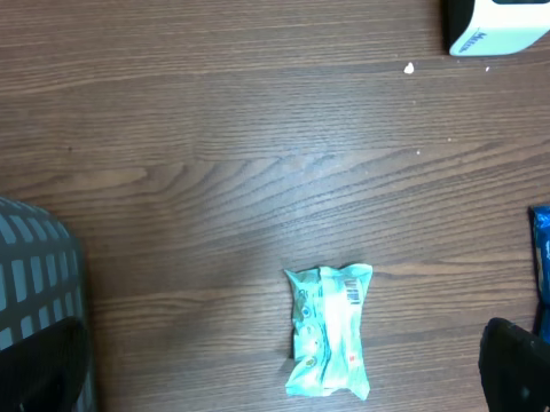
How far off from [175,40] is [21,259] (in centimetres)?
25.3

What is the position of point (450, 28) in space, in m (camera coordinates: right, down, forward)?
(0.183, -0.185, 0.382)

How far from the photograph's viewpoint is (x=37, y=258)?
0.243 m

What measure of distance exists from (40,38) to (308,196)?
0.303 m

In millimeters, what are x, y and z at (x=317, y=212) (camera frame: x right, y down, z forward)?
(44, 6, 380)

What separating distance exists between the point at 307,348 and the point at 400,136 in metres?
0.234

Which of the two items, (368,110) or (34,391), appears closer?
(34,391)

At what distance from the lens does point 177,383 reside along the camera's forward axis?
14.36 inches

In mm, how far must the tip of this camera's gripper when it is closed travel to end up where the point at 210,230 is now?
283

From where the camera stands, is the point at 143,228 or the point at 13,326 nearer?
the point at 13,326

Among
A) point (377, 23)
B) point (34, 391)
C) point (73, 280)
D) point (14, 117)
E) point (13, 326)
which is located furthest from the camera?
point (377, 23)

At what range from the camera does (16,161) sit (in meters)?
0.356

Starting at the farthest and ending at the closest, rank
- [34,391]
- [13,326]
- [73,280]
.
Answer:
1. [73,280]
2. [13,326]
3. [34,391]

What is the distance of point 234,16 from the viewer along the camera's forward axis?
376 millimetres

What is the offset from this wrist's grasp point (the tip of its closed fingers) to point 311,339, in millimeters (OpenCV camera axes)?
(34, 92, 254)

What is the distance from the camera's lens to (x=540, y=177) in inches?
15.82

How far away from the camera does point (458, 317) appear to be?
39.1 centimetres

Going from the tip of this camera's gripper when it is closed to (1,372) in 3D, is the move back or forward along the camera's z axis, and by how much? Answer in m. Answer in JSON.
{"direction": "back", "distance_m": 0.029}

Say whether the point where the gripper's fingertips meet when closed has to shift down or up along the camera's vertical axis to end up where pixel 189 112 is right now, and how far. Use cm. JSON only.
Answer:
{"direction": "up", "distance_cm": 12.7}

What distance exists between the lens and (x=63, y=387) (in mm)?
84

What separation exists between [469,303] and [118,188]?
14.99 inches

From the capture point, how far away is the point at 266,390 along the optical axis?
372 millimetres

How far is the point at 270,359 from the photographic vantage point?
373 mm

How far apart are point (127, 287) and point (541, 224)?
0.431 m

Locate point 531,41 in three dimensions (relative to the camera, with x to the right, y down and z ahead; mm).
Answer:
(260, -167, 371)

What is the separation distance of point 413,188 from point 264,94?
0.183 meters

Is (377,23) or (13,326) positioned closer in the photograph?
(13,326)
